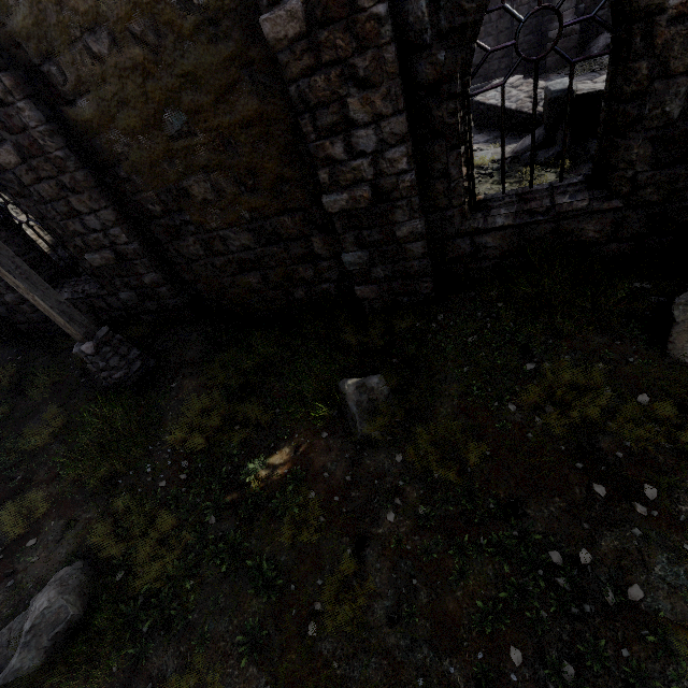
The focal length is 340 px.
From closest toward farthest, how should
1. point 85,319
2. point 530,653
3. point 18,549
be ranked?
point 530,653, point 18,549, point 85,319

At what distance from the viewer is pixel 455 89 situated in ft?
13.4

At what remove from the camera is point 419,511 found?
4.12 m

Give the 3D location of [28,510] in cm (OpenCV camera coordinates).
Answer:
(-508, 267, 554)

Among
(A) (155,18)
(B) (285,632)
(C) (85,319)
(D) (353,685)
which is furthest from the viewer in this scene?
(C) (85,319)

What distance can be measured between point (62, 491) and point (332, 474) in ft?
15.4

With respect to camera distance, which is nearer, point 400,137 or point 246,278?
point 400,137

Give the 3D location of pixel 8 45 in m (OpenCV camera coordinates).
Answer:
(-4.69, -4.17, 4.80)

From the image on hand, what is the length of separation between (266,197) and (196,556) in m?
5.25

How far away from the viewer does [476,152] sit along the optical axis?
9.84 m

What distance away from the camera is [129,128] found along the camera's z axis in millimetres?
5262

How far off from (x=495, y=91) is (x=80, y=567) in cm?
1475

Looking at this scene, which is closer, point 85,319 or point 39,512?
point 39,512

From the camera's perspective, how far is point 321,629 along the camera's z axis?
3566 mm

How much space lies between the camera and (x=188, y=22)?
416cm

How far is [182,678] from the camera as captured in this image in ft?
11.8

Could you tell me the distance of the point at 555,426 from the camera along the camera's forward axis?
12.2 feet

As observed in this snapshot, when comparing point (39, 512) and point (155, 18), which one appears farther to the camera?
point (39, 512)

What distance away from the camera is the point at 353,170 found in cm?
466

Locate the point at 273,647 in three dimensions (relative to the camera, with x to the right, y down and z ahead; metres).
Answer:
(-0.74, 3.19, 3.61)

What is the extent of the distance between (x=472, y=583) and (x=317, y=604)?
1.67 m

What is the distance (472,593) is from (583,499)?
1461mm

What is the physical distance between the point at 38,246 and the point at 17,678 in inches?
323
